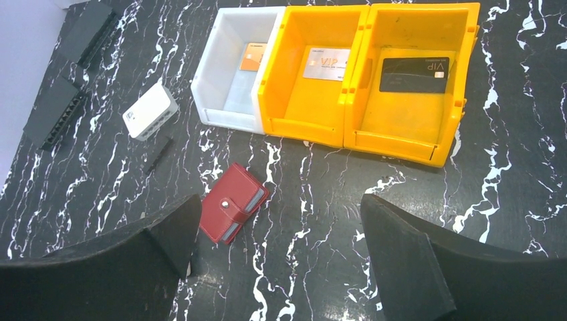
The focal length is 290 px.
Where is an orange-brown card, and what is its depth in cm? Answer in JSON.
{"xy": [253, 57], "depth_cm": 50.8}
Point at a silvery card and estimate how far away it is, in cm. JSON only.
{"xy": [325, 65], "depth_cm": 45.1}
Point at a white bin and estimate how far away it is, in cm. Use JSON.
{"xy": [227, 40], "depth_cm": 48.0}
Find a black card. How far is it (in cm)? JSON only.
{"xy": [414, 73], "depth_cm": 39.9}
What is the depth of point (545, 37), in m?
0.354
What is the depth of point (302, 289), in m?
0.384
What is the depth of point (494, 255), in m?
0.063
